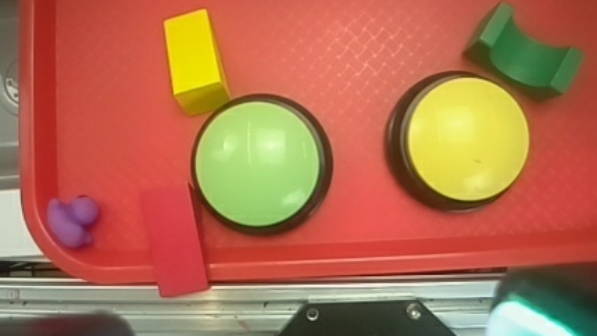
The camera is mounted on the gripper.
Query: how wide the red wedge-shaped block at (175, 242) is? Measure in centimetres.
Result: 3.1
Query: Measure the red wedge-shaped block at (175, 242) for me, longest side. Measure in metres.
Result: 0.063
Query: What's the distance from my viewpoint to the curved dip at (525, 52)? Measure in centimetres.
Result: 27.8
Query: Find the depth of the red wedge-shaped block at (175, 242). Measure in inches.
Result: 10.5
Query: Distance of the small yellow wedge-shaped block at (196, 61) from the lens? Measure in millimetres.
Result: 273
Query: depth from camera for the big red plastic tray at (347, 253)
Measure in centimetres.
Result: 28.5
